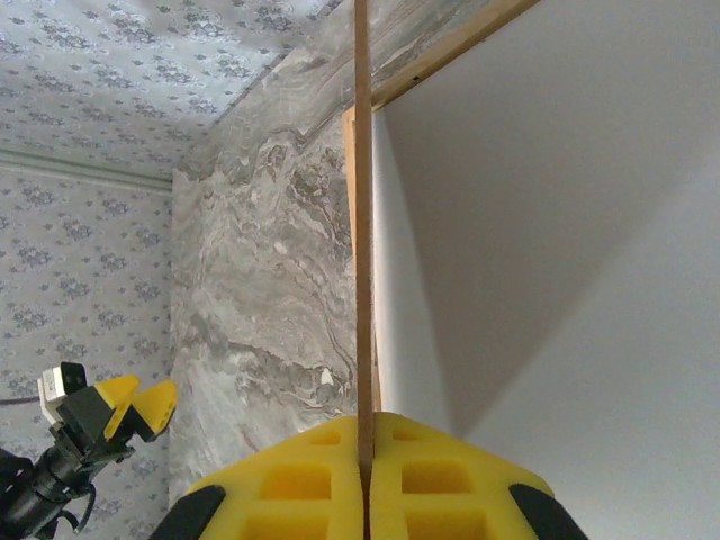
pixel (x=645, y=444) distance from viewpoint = 9 in
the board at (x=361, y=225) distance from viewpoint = 3 in
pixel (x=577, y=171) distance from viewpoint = 11 in
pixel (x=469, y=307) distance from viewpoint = 13 in
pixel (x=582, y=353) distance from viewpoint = 11 in
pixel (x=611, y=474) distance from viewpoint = 10 in
